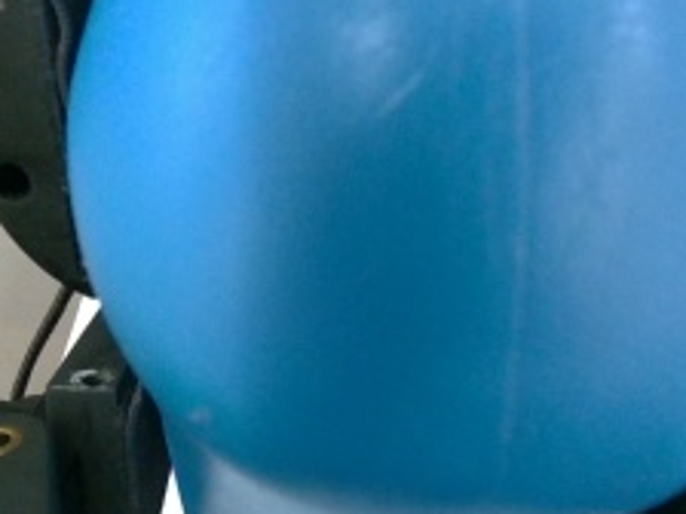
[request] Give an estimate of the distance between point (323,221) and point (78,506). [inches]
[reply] Around 1.9 inches
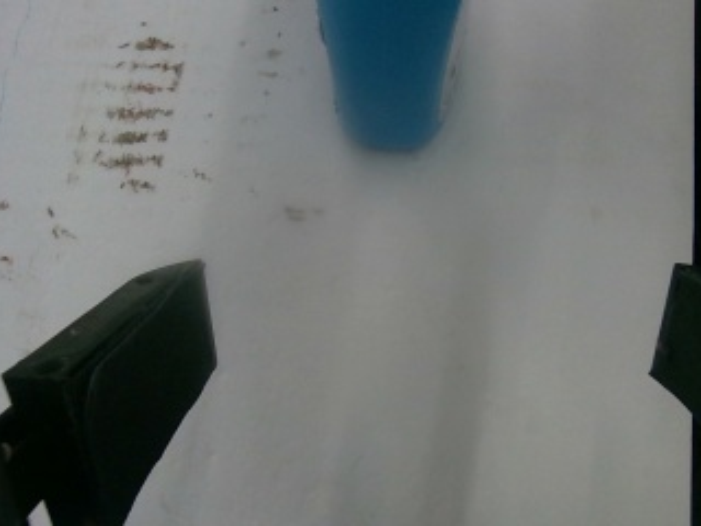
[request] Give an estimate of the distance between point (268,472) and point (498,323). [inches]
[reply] Around 4.1 inches
